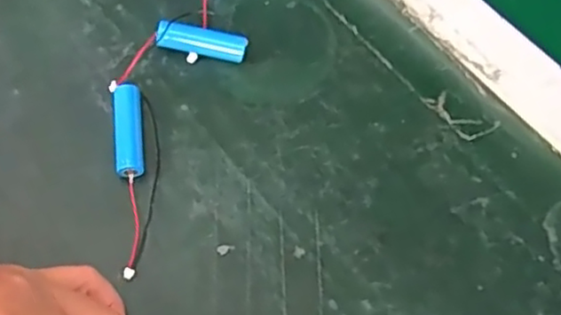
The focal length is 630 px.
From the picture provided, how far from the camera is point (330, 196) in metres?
0.338

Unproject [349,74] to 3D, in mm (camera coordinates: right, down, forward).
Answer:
(35, -46, 370)

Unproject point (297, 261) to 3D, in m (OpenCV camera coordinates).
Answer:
(0.007, 0.052, 0.321)

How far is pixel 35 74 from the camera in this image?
1.095ft

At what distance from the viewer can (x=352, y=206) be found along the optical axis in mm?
338

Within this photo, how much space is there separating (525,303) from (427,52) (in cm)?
14.1

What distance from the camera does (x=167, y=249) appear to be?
309 millimetres

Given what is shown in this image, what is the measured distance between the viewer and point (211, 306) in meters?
0.302

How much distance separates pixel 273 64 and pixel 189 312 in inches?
5.85

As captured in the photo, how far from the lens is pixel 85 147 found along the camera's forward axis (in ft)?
1.054

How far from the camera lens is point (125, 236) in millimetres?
306

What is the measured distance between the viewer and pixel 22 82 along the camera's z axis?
1.083 feet

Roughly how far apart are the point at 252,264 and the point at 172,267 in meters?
0.040

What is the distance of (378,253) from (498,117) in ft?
0.341

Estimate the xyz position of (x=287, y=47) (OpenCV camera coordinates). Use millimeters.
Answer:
(1, -62, 370)

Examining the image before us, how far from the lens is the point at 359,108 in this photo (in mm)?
362

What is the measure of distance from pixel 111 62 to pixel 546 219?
0.240 m

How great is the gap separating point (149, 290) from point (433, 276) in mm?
139

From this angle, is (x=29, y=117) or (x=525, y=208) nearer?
(x=29, y=117)
